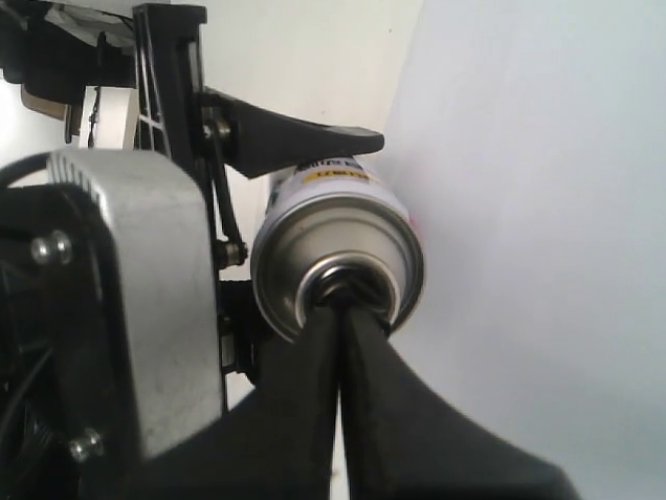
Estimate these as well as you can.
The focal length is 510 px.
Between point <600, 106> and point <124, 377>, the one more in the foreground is point <124, 377>.
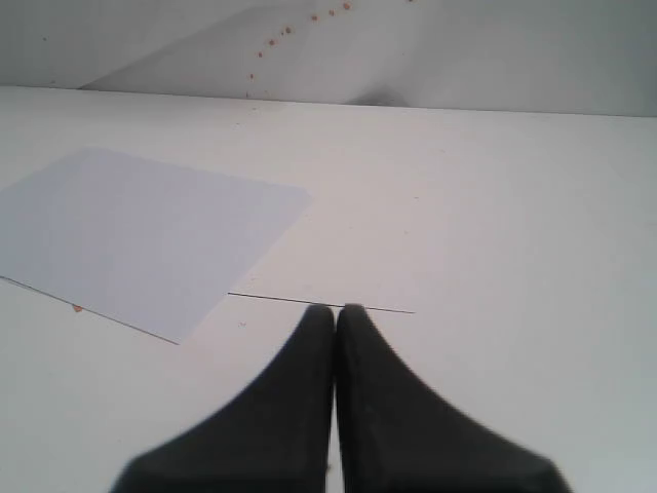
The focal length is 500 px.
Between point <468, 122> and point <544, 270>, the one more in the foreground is point <544, 270>.
